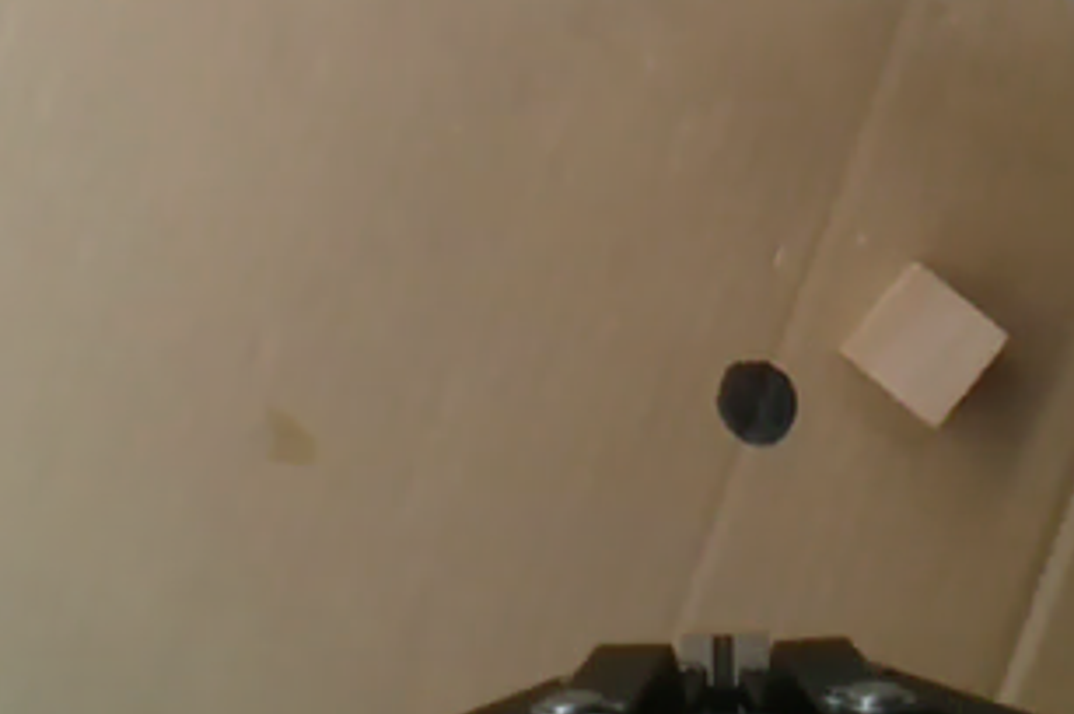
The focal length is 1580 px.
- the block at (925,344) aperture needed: 3.0cm
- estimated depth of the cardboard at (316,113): 41.6cm
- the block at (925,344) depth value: 39.2cm
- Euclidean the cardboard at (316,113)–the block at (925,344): 17.0cm
